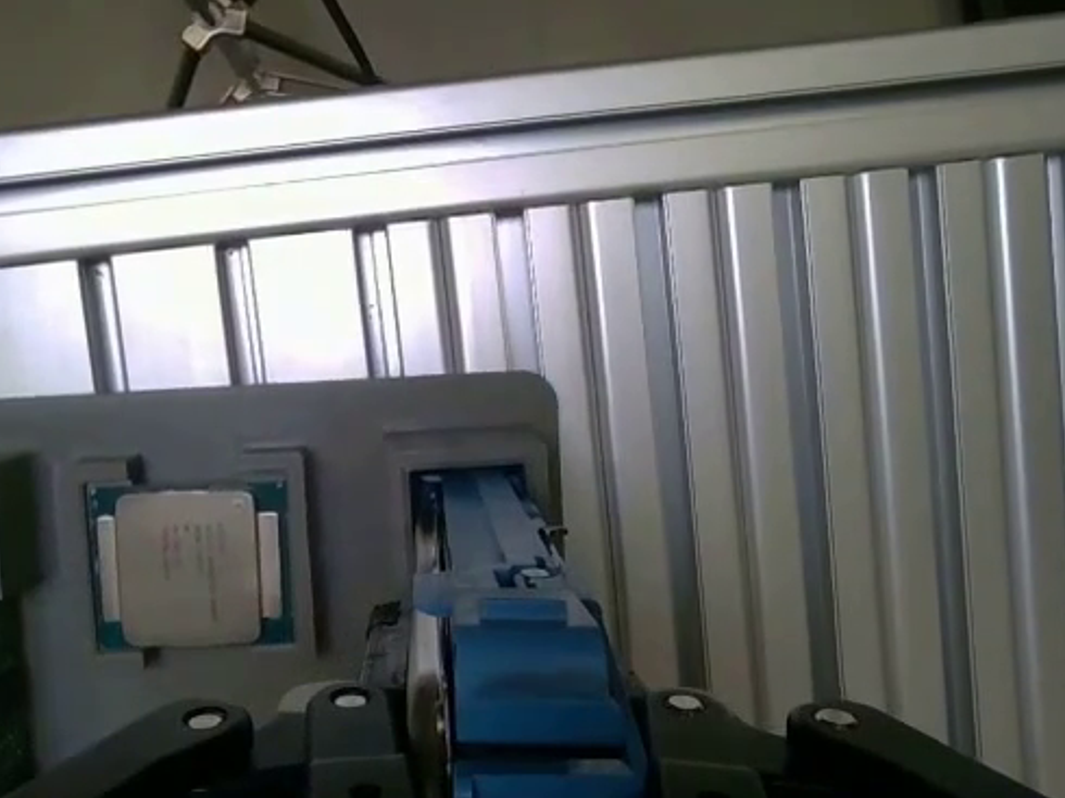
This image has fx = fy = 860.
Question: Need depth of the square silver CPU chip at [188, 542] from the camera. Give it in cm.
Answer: 22.7 centimeters

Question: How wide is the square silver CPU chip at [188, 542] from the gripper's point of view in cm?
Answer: 3.7 centimeters

